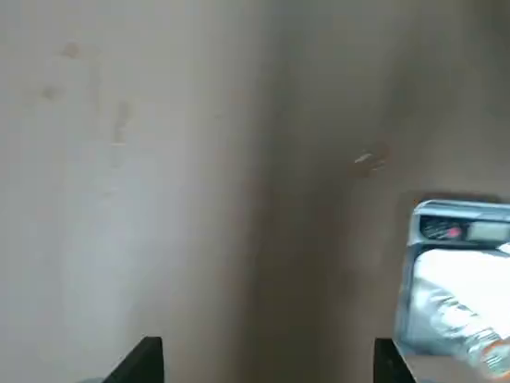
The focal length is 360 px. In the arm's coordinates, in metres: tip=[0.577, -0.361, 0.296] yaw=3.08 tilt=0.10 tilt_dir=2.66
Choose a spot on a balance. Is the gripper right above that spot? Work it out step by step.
Balance: pixel (467, 242)
Going straight down, the gripper lands at: (265, 228)
Error right in the picture ≈ 0.255 m
Error up in the picture ≈ -0.019 m
Picture right, in the arm's axes = (cos(yaw), sin(yaw)) = (cos(3.08), sin(3.08)) = (-0.998, 0.062)
Picture up, in the arm's axes = (-sin(yaw), cos(yaw)) = (-0.062, -0.998)
Move = error right · picture right + error up · picture up = 0.255 · (-0.998, 0.062) + (-0.019) · (-0.062, -0.998) = (-0.253, 0.035) m
New position = tip + move = (0.577, -0.361) + (-0.253, 0.035) = (0.324, -0.326) m
Distance to move = √((-0.253)² + 0.035²) = 0.255 m
Lined up (within 0.02 m)? 0.255 ≥ 0.02, so no
